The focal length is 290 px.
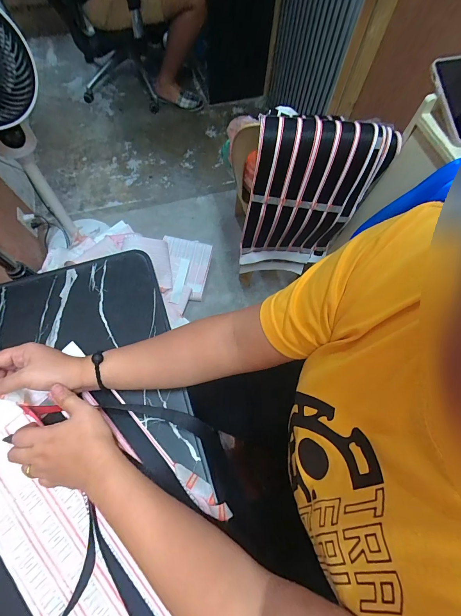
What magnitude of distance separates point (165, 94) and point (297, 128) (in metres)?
1.542

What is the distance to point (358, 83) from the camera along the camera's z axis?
3.869 feet

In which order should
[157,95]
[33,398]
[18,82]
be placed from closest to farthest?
[33,398]
[18,82]
[157,95]

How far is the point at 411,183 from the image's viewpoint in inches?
24.09

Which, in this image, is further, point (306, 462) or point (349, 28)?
point (349, 28)

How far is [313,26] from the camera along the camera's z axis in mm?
1217

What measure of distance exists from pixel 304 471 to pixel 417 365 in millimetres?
176

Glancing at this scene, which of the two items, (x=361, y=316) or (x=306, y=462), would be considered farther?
(x=306, y=462)

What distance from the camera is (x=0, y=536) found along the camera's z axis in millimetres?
360

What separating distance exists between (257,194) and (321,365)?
442 millimetres

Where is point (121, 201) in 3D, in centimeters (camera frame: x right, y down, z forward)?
(-53.8, -52.4, 144.8)

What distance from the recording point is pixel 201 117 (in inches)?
67.21

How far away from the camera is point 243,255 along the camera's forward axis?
0.831 meters

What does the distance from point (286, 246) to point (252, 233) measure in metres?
0.113

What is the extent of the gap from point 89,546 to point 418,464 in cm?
38.5

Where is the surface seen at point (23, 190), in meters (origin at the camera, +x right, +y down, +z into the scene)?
(-0.941, -0.531, 1.331)

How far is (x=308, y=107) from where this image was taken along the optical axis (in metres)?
1.618

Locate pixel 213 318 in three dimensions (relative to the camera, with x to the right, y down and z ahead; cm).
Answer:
(-2.4, 1.4, 41.0)

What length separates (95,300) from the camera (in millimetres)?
485

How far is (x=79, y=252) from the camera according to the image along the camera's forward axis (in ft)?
3.720

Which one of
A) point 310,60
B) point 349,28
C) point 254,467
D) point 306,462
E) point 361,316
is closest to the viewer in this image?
point 361,316

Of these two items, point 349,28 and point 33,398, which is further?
point 349,28

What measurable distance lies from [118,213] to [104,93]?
39.00 inches
